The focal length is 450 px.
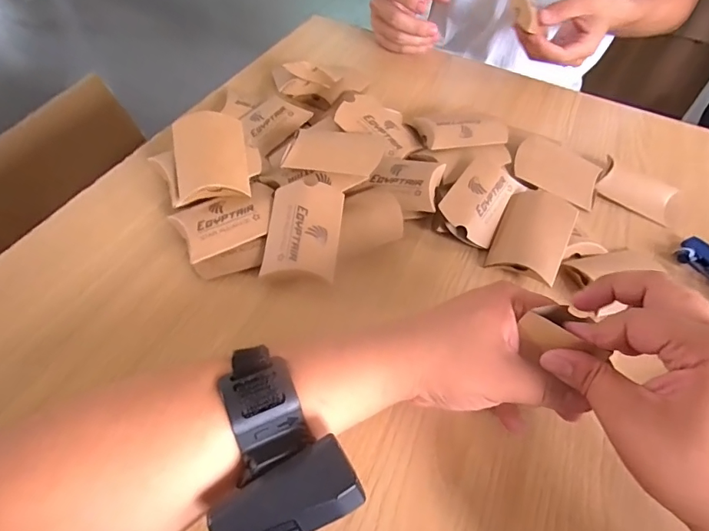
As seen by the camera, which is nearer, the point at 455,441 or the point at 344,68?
the point at 455,441

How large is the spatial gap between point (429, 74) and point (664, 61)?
173.8cm

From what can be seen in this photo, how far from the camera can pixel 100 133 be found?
92.1 centimetres

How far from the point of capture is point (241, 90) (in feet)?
1.67

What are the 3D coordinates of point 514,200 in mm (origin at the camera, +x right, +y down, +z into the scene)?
(145, -59, 397)

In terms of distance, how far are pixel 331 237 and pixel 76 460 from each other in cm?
21.3

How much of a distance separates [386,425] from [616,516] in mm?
149

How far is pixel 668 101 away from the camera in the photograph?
174.6 cm

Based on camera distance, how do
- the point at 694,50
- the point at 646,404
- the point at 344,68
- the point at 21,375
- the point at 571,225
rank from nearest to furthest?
the point at 646,404 → the point at 21,375 → the point at 571,225 → the point at 344,68 → the point at 694,50

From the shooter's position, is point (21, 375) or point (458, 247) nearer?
point (21, 375)

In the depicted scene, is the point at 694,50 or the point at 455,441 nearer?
the point at 455,441

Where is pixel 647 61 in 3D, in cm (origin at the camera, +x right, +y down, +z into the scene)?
(121.2, -84.7, 178.7)

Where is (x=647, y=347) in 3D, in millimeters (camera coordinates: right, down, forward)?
(143, 40, 210)

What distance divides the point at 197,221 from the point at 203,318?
0.266 feet

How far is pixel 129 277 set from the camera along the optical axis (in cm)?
35.9

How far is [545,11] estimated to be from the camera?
1.701 ft

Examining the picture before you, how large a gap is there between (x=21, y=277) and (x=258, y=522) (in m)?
0.28

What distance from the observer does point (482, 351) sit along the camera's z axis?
24.4cm

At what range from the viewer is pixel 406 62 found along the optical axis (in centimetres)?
57.7

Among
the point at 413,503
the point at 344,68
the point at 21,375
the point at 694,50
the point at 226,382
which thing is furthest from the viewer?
the point at 694,50

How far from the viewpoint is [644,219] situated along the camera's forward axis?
1.377 feet

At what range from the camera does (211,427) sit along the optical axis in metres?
0.23

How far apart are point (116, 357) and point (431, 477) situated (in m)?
0.23
